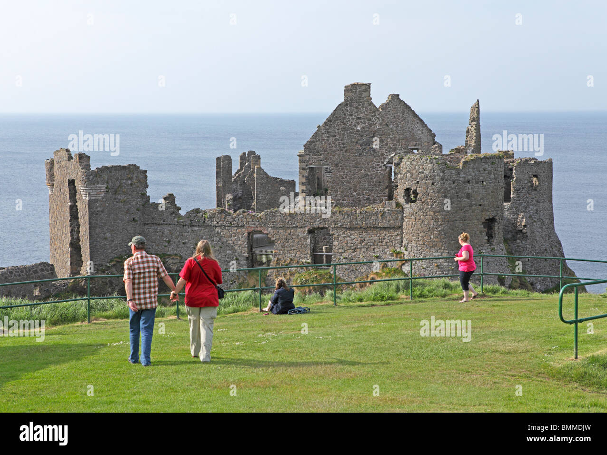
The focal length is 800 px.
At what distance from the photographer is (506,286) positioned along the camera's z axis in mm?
29375

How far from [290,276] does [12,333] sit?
15.1m

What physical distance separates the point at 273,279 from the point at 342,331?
15.7 meters

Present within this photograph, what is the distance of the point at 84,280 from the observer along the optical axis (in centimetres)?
3030

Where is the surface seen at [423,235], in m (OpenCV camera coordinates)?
(4.33, 0.30, 28.80)

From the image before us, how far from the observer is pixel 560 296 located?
12.4m

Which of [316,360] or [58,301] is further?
[58,301]

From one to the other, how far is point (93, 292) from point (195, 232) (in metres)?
5.04

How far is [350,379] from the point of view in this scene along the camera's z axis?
40.8ft

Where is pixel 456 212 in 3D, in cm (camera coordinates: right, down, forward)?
(532, -52, 2790)

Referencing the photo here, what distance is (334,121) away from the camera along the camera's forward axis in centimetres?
3597

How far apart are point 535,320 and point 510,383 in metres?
5.02

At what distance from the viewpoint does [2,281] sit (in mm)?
27506

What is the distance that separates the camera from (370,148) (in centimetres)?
3599

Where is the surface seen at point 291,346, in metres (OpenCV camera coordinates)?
(-0.22, 2.20, 14.80)

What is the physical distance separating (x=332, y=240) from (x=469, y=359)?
60.2 ft

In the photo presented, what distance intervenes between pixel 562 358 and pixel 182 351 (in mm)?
6604

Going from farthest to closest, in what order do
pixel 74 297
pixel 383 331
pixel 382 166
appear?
pixel 382 166, pixel 74 297, pixel 383 331

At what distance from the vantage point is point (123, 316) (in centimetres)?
1984

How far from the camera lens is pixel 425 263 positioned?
28538 millimetres

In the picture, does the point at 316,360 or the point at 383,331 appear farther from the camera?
the point at 383,331
